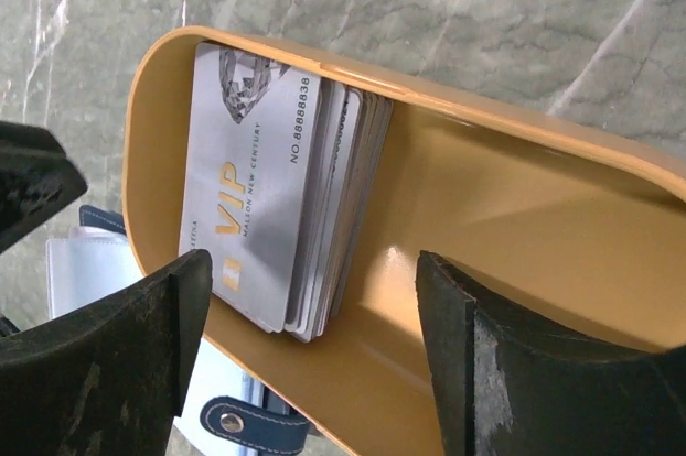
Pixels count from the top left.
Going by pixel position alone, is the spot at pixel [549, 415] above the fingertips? No.
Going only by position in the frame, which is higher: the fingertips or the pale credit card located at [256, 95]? The pale credit card located at [256, 95].
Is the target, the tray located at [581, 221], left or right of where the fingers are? Right.
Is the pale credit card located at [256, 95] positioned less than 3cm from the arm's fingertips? No.
